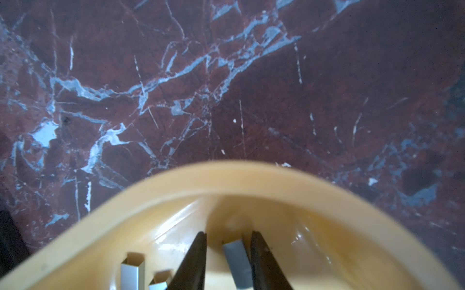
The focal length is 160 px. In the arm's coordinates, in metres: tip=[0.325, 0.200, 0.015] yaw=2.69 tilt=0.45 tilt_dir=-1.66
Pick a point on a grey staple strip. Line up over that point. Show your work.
Grey staple strip: at (237, 263)
Spot straight below the gripper: (225, 235)
Gap right in the image ≈ 0.008 m
Gap up in the image ≈ -0.014 m
Image right, in the arm's axes = (cos(yaw), sin(yaw)) = (cos(2.69), sin(2.69)) = (-0.900, 0.436)
Image up, in the arm's axes = (-sin(yaw), cos(yaw)) = (-0.436, -0.900)
Move = gap right × image right + gap up × image up = 0.008 × (-0.900, 0.436) + (-0.014) × (-0.436, -0.900) = (-0.001, 0.016) m
New position = tip + move = (0.325, 0.200) + (-0.001, 0.016) = (0.324, 0.216) m
Length of the move = √((-0.001)² + 0.016²) = 0.016 m
Lined up to begin with (within 0.02 m)? 0.016 < 0.02, so yes
